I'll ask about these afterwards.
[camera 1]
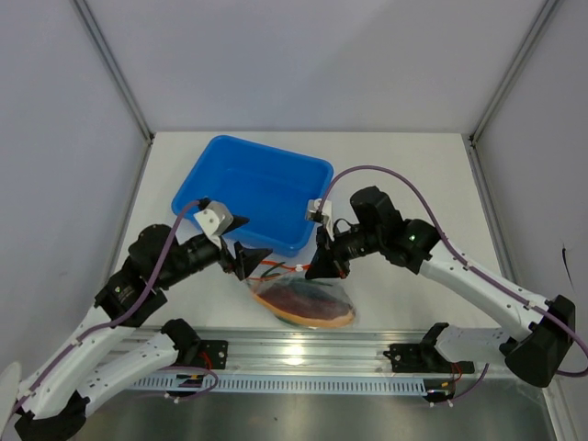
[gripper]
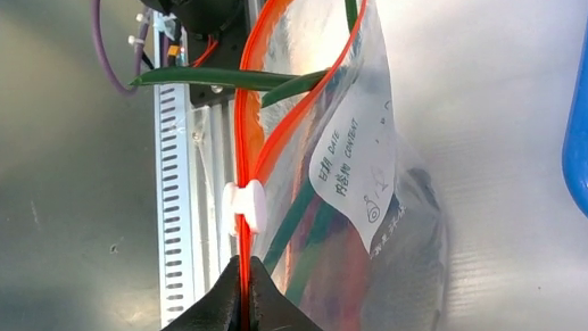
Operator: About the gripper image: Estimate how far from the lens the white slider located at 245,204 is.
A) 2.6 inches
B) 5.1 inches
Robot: B)
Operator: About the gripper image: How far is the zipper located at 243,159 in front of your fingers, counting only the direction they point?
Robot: 0.8 inches
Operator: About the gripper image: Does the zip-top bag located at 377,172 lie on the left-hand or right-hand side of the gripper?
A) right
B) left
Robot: A)
